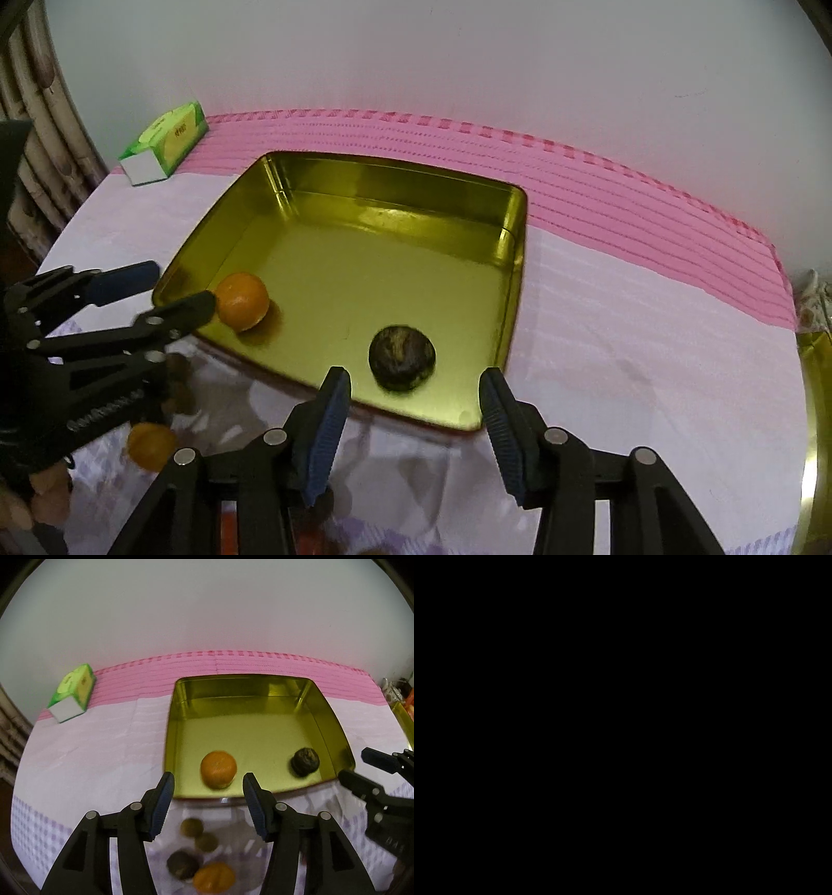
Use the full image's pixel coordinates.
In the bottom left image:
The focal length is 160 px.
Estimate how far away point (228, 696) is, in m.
0.27
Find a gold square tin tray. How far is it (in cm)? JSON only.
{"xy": [259, 693], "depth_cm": 26.2}
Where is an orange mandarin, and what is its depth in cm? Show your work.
Pixel: (219, 769)
Opposite edges: (217, 789), (219, 750)
Apparent size = sqrt((219 - 217)^2 + (789 - 750)^2) = 39 px
Physical size: about 4.5 cm
Depth = focal length * physical size / apparent size = 160 * 4.5 / 39 = 18.5 cm
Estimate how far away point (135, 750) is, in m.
0.22
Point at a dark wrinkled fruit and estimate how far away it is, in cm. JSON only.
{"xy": [304, 761], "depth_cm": 17.5}
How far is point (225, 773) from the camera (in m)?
0.17
